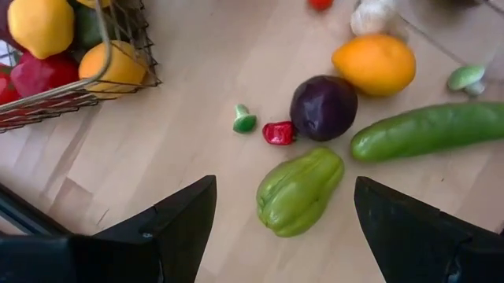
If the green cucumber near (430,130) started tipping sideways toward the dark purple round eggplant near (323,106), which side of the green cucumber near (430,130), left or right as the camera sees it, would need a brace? Left.
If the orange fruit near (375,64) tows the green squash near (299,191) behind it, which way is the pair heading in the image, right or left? Right.
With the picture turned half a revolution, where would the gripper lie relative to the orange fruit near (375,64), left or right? Right.
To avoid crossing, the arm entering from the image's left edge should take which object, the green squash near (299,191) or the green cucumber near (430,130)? The green squash.
